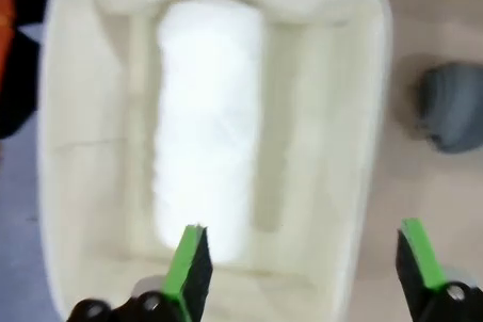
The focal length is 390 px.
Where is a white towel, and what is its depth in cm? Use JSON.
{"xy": [208, 125], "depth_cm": 28.8}
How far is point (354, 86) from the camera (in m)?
0.272
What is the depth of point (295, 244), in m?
0.387
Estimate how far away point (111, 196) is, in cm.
33.4
